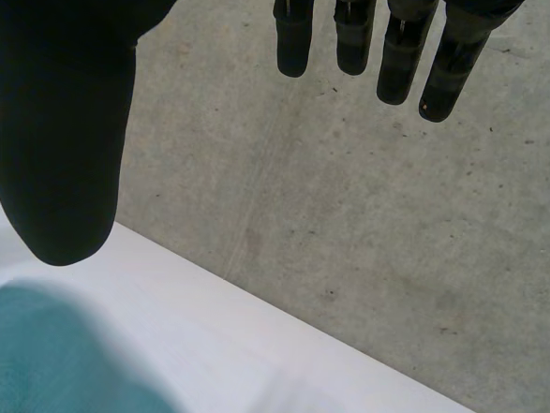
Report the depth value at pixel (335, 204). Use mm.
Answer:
It's 679 millimetres away.
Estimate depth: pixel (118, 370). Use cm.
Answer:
Estimated at 44.9 centimetres.
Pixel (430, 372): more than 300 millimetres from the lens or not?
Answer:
yes
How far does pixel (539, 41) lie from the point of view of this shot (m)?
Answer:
About 0.548 metres.
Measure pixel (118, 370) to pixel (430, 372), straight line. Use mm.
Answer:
Somewhere around 514 millimetres.
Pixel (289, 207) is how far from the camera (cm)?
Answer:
The camera is 71.0 centimetres from pixel (289, 207).
